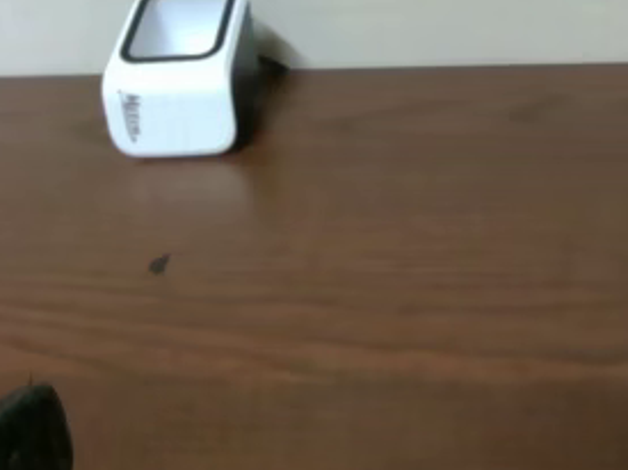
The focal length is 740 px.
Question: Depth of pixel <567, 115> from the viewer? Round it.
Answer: 0.50 meters

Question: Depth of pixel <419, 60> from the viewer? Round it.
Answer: 0.60 meters

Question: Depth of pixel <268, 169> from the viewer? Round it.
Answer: 0.50 meters

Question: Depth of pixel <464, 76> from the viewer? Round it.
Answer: 0.58 meters

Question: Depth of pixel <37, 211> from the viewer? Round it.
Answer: 0.49 meters

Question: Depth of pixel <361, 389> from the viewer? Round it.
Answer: 0.33 meters

